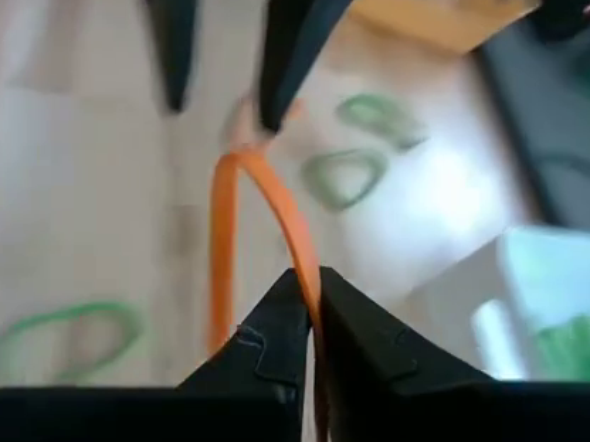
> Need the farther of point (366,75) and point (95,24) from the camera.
That would be point (366,75).
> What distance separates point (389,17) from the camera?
Around 0.445 m.
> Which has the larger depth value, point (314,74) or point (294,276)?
Point (314,74) is more distant.
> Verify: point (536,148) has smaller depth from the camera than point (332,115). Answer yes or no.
No.
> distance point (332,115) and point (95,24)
About 0.182 m apart.
